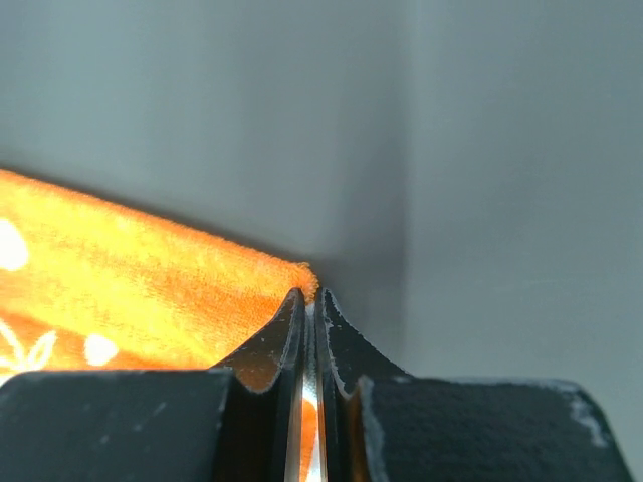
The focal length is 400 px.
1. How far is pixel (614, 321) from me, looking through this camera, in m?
~0.132 meters
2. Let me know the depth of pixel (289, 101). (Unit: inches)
~5.6 inches
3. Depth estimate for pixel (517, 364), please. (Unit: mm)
~142 millimeters
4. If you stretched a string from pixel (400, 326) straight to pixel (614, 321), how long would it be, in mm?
~72 millimeters
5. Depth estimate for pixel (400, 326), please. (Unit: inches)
~5.9 inches
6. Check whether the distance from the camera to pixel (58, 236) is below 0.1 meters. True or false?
False
